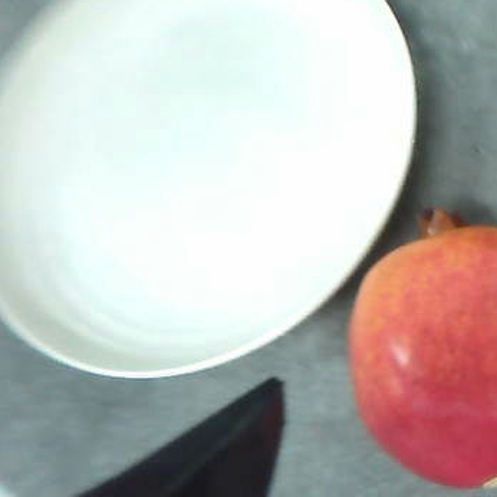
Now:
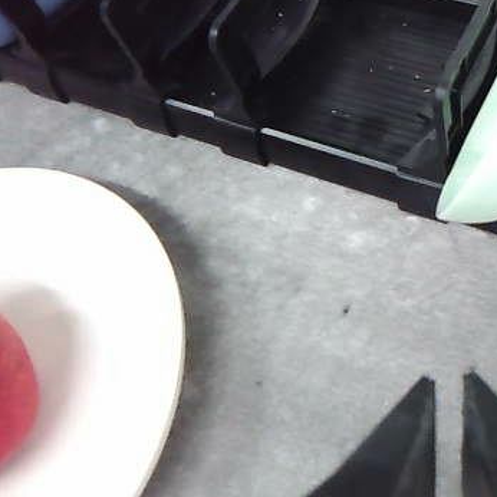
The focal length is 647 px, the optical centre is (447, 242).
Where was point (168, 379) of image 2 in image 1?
[400, 135]
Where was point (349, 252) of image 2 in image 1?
out of view
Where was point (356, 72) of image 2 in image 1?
out of view
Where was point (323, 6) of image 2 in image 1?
out of view
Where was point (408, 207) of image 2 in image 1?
out of view
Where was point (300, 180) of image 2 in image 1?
out of view
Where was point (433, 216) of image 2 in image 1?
out of view
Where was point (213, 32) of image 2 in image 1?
out of view
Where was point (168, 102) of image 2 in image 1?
out of view
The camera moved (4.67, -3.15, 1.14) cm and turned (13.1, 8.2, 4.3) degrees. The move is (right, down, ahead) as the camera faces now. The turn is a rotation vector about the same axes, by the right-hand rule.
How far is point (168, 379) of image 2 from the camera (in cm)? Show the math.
Match in image 1: (400, 135)
Lens distortion: small
Corrected for the turn = (400, 135) rotated by (-13.1, -8.2, -4.3) degrees = (304, 291)
Disparity in x = 304 − 168 = 136 px
Pixels from centre = 304 − 447 = -143 px
Depth = (focal length × move right − pixels from centre × move ahead) / disparity = (647 × 4.67 − (-143) × 1.14) / 136 = (3021.49 − (-163.02)) / 136 = 3184.51 / 136 = 23.4 cm
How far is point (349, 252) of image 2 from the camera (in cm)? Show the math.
Match in image 1: out of view, so can't triangulate
Depth ≈ 28.0 cm
